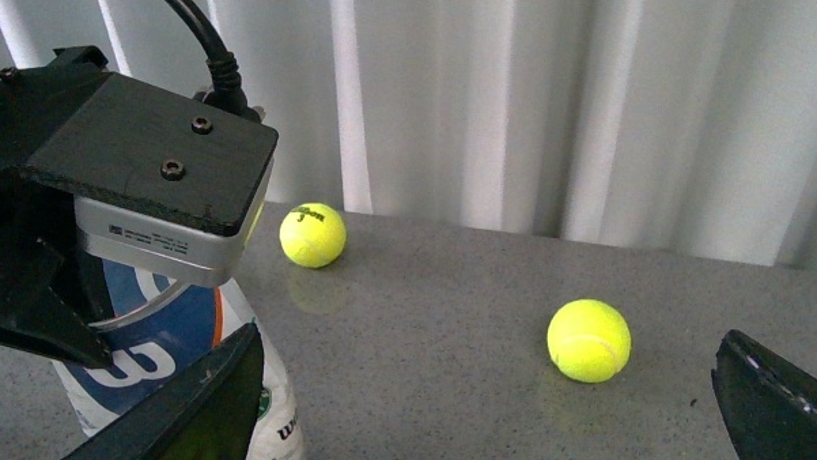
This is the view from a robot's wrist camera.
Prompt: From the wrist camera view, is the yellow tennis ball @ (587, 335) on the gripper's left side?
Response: No

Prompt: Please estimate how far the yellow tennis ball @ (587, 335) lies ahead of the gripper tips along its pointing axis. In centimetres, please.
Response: 25.0cm

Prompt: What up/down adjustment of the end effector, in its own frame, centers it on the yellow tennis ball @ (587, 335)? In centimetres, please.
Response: 22.4cm down

